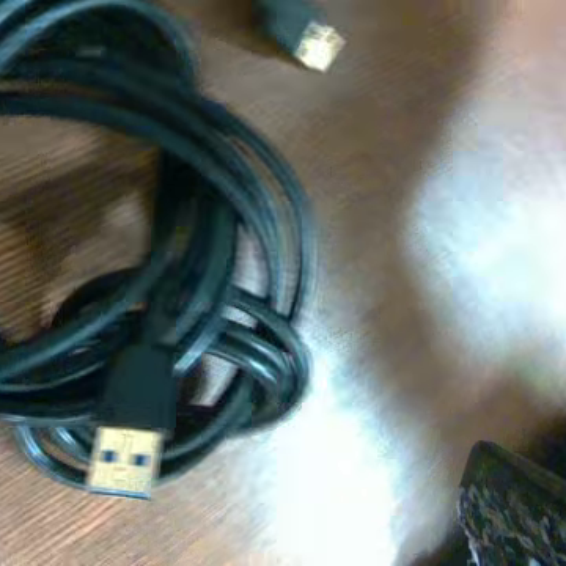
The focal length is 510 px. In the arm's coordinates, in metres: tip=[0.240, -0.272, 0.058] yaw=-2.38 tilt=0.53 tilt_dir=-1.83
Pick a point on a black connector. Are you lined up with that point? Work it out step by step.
Black connector: pixel (137, 411)
Where the gripper would land: (119, 351)
Offset right in the image ≈ -0.012 m (measured in the arm's xy plane; from this camera angle, the point appears right of the landing spot)
Offset up in the image ≈ 0.007 m (measured in the arm's xy plane; from this camera angle, the point appears below the landing spot)
Image right, in the arm's axes = (cos(yaw), sin(yaw)) = (cos(-2.38), sin(-2.38)) = (-0.724, -0.690)
Image up, in the arm's axes = (-sin(yaw), cos(yaw)) = (0.690, -0.724)
Move = offset right × image right + offset up × image up = -0.012 × (-0.724, -0.690) + 0.007 × (0.690, -0.724) = (0.014, 0.003) m
New position = tip + move = (0.240, -0.272) + (0.014, 0.003) = (0.254, -0.269) m
Distance to move = √(0.014² + 0.003²) = 0.014 m
Lined up (within 0.02 m)? 0.014 < 0.02, so yes
